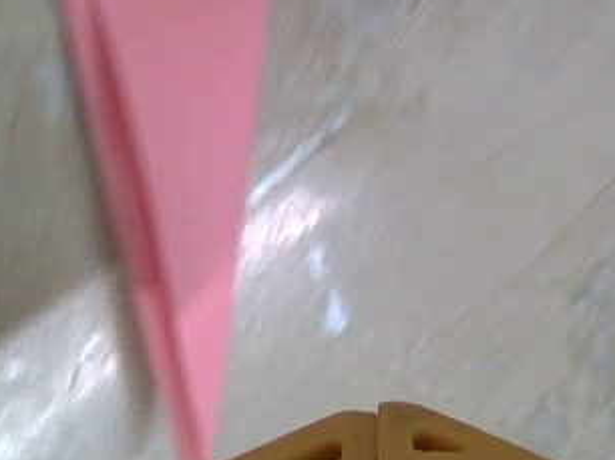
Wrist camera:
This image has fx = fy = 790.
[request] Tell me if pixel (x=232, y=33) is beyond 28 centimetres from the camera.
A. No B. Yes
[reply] A
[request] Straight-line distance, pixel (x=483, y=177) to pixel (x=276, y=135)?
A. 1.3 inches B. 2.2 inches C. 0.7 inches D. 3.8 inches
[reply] B
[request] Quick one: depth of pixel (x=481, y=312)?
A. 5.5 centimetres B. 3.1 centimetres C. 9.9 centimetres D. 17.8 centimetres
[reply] D
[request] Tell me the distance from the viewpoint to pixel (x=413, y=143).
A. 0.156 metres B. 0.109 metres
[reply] A
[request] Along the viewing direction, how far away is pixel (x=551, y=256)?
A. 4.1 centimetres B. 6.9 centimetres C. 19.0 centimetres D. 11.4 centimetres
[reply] C
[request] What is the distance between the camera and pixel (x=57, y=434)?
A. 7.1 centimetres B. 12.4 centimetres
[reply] B
